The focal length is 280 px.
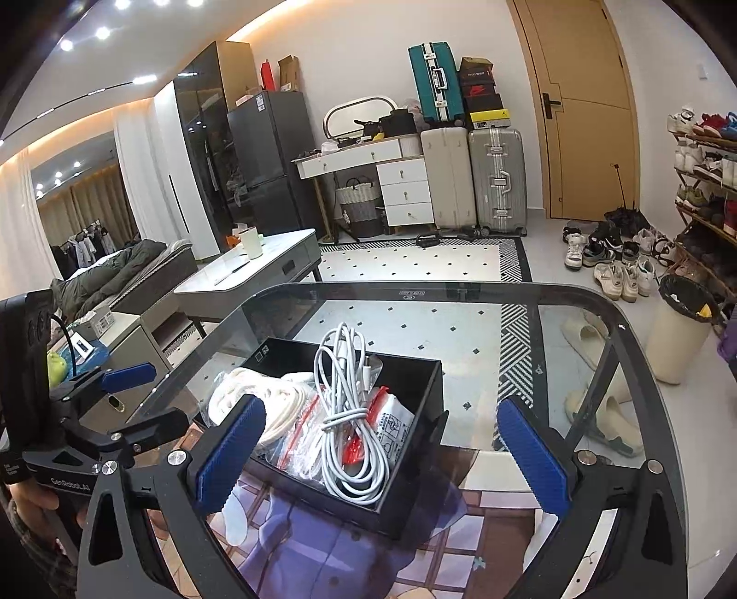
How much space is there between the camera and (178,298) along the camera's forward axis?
1.107 metres

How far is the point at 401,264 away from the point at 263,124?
161.9 cm

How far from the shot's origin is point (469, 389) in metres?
0.777

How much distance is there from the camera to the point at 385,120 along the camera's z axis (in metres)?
1.595

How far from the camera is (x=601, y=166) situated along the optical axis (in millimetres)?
1462

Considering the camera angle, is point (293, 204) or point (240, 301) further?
point (293, 204)

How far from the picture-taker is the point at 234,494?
0.651 ft

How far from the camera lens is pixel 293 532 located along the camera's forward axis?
0.549 feet

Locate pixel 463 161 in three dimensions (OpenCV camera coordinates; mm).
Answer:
(513, -1000, 1537)

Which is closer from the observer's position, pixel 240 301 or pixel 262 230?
pixel 240 301

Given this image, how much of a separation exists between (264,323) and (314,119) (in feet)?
7.756

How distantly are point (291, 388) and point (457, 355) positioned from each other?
757 mm

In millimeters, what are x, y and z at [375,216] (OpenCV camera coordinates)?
(-52, -780, 2061)

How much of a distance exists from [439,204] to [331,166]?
0.834m

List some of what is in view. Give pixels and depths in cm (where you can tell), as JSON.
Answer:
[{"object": "glass table", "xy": [530, 295]}, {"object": "printed mat", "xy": [332, 539], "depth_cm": 16.1}, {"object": "black open box", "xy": [415, 466], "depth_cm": 16.5}, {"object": "coiled white cable", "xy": [350, 415]}, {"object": "printed packet", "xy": [392, 429], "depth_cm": 19.2}, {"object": "bin", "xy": [682, 331]}]

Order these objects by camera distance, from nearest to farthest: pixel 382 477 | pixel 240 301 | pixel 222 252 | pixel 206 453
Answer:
pixel 206 453 < pixel 382 477 < pixel 240 301 < pixel 222 252

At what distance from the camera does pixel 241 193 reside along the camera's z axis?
225.2 centimetres

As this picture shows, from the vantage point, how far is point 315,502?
0.159 m
